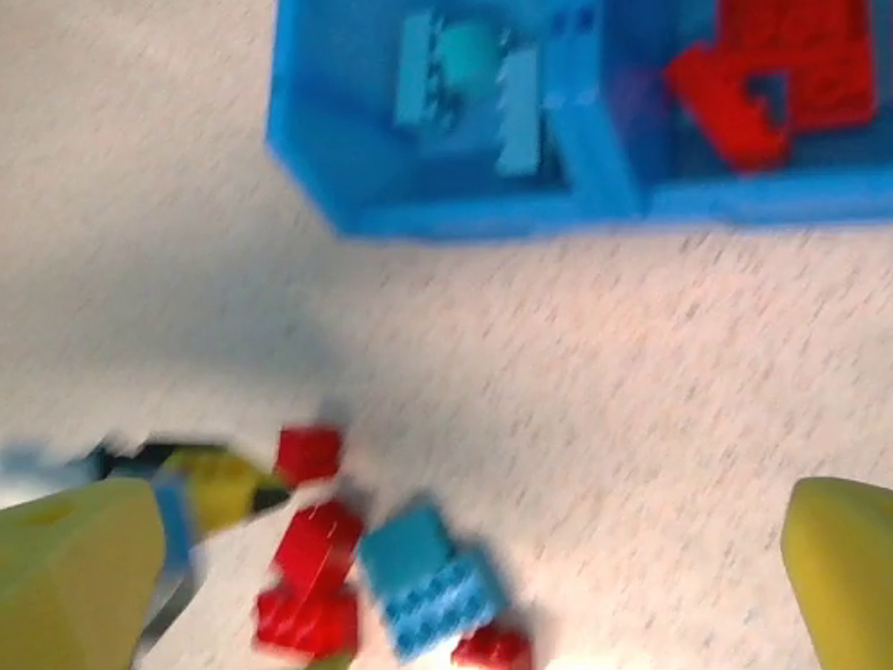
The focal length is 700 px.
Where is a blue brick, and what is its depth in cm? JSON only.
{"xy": [408, 549], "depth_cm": 36.2}
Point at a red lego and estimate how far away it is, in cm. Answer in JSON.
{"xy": [320, 540], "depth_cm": 38.1}
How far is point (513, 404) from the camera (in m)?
0.369
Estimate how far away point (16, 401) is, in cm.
60.5
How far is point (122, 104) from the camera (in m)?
0.585
